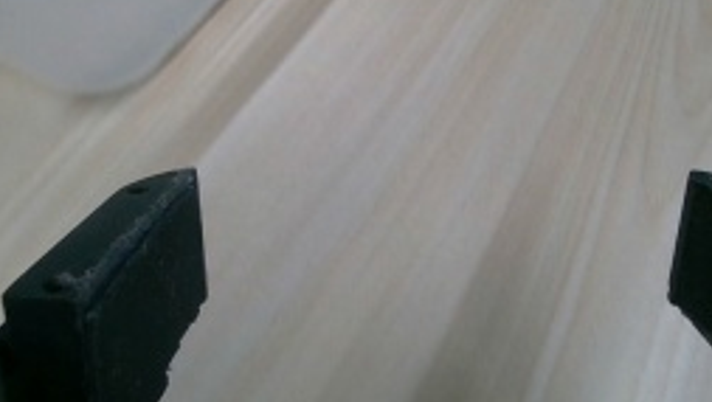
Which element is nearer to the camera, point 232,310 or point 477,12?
point 232,310

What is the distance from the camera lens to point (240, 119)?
0.596 feet

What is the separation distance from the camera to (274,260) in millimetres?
161

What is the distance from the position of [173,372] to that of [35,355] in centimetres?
8.6

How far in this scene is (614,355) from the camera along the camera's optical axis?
14.9 cm

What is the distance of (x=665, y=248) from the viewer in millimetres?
162

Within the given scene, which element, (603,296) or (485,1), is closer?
(603,296)

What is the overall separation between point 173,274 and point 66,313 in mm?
21

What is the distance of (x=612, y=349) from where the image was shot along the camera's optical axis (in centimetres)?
14.9

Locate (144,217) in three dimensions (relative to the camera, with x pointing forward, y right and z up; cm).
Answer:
(7.9, -2.7, -0.2)

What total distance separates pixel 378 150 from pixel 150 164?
64 millimetres

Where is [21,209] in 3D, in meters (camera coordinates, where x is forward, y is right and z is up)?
(0.167, -0.089, -0.002)

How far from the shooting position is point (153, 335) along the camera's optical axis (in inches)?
3.13

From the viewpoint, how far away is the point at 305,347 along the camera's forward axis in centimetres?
15.0

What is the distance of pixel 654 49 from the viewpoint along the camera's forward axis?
19.6 centimetres

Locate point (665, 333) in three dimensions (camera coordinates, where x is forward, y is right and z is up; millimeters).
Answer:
(151, 78, -33)

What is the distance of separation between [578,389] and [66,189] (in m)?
0.143

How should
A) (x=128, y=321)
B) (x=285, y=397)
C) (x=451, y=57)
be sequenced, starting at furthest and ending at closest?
(x=451, y=57) > (x=285, y=397) > (x=128, y=321)

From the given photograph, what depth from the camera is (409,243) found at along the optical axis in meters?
0.163

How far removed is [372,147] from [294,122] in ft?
0.081

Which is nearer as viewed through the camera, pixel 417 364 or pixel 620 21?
pixel 417 364

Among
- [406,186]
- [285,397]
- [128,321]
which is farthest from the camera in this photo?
[406,186]
